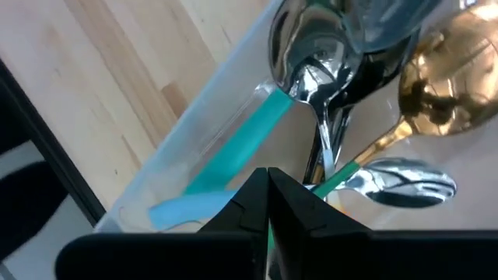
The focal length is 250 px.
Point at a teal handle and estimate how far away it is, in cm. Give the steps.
Pixel: (230, 159)
Edge pixels: (229, 139), (250, 158)
Size in pixels = sqrt((250 - 229)**2 + (158 - 139)**2) = 28 px
Physical size ~ 1.5 cm
Depth = focal length * physical size / size in pixels = 250 * 1.5 / 28 = 13.4 cm
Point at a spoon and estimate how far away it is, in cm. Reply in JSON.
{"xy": [448, 85], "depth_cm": 9.4}
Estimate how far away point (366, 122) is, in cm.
15.8
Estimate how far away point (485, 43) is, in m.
0.087
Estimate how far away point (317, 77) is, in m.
0.107
